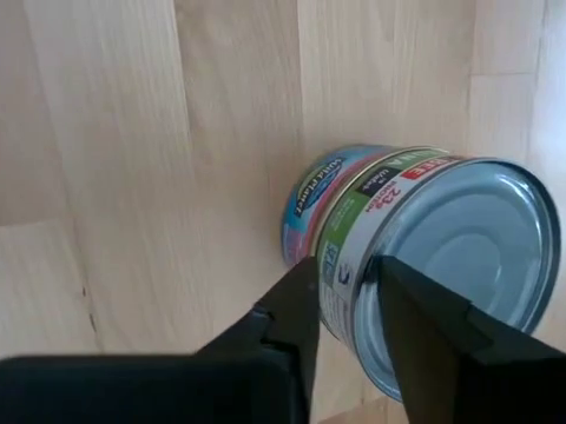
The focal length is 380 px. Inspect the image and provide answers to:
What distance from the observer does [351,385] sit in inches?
8.16

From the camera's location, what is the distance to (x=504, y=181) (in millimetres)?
118

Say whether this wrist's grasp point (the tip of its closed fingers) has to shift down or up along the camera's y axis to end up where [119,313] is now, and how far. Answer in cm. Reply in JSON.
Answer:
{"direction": "down", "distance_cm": 2.3}

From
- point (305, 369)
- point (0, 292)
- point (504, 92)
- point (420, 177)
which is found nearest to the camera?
point (305, 369)

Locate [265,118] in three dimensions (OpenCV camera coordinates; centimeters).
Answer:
(-0.7, -3.9, 16.0)

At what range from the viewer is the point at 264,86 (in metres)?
0.156

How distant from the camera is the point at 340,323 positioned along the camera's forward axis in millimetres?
119

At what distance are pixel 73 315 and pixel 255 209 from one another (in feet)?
0.267

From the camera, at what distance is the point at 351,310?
0.111 m

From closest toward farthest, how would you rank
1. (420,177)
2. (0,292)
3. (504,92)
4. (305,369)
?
(305,369)
(420,177)
(0,292)
(504,92)

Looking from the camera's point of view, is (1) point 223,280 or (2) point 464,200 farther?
(1) point 223,280

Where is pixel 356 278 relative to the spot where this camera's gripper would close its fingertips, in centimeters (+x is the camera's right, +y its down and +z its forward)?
(0.4, 0.1, 0.2)

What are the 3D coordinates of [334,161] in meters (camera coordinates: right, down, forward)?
(0.021, -0.021, 0.158)

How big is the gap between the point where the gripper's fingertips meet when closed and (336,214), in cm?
2.6

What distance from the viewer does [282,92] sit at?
0.159m

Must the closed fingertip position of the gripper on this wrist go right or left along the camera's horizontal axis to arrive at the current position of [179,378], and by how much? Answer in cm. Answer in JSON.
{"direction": "left", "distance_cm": 2.7}

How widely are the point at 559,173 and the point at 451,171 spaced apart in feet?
0.569

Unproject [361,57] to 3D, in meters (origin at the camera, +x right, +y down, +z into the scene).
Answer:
(0.035, -0.069, 0.167)

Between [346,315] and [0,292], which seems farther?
[0,292]

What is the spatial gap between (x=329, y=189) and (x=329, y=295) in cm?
4.0

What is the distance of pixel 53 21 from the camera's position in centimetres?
12.9

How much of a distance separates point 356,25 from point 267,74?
0.151 feet

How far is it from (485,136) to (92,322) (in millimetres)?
209

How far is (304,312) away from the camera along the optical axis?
0.242 feet

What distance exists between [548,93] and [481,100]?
0.168ft

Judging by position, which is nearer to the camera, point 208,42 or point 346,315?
point 346,315

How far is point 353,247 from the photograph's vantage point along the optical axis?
0.114 metres
